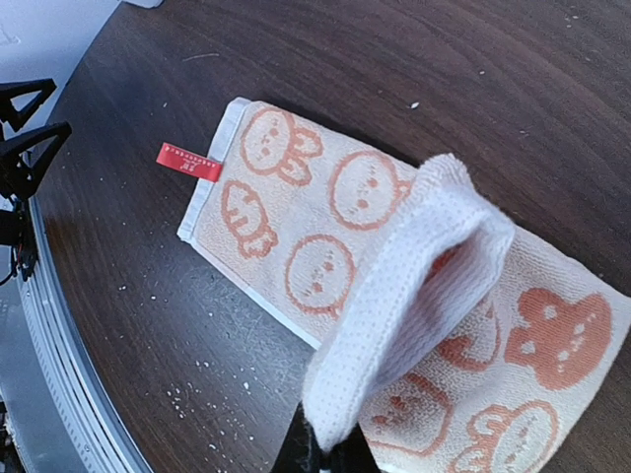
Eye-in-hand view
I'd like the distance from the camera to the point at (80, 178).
About 36.6 cm.
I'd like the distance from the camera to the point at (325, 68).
About 23.5 cm.
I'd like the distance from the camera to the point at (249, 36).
About 27.3 cm.
